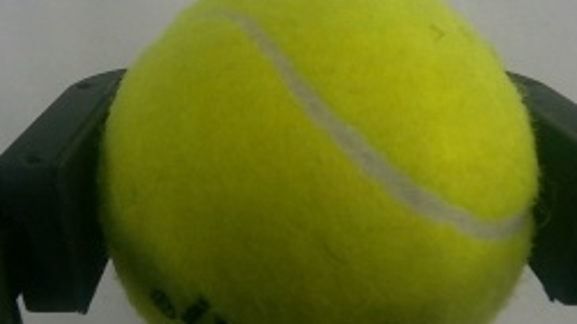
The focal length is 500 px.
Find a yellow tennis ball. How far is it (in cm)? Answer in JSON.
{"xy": [318, 166], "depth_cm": 6.1}
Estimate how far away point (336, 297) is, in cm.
6.0
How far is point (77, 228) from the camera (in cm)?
7.6
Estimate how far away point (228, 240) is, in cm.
6.3
